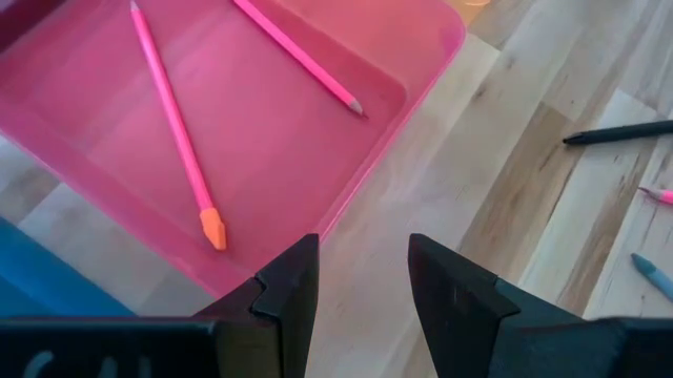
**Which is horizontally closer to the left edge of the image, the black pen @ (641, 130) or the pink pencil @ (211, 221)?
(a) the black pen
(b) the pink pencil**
b

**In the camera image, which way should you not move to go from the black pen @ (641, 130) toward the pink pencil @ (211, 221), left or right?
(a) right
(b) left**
a

